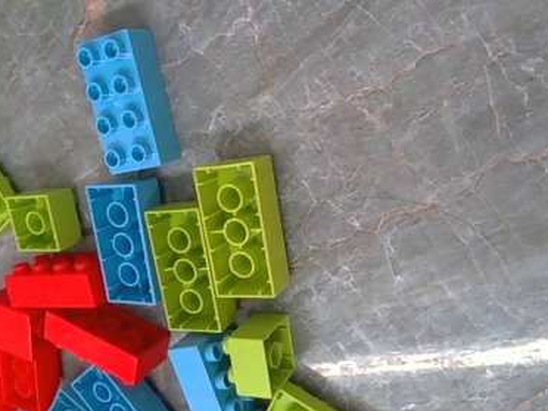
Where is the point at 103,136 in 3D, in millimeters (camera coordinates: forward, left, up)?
(298, 87, 35)

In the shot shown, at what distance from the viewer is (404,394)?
275 millimetres

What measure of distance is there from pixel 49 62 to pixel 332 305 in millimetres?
198

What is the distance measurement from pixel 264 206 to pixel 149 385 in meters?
0.154

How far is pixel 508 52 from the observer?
0.224 m

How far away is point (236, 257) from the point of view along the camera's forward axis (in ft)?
0.893

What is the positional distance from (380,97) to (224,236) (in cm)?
9.7

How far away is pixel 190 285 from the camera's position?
0.290 m

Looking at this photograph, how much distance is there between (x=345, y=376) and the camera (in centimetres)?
28.6

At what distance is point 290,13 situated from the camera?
25.6 cm

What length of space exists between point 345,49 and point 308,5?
0.025 m

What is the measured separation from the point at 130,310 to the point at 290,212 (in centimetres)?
12.3

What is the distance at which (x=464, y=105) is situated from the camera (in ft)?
0.771

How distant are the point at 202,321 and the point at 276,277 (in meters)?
0.051

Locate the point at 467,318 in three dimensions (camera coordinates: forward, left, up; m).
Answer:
(0.254, -0.087, -0.051)

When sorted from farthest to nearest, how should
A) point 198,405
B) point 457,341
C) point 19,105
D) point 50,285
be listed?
point 19,105 > point 50,285 > point 198,405 > point 457,341

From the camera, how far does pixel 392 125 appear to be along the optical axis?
0.249m

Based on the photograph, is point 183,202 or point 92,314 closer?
point 183,202

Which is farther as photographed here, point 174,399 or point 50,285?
point 174,399

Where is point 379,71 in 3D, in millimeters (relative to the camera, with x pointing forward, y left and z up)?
(246, -44, 56)

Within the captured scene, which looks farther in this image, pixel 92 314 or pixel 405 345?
pixel 92 314

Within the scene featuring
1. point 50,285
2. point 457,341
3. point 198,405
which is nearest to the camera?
point 457,341

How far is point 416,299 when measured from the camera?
26.2 cm
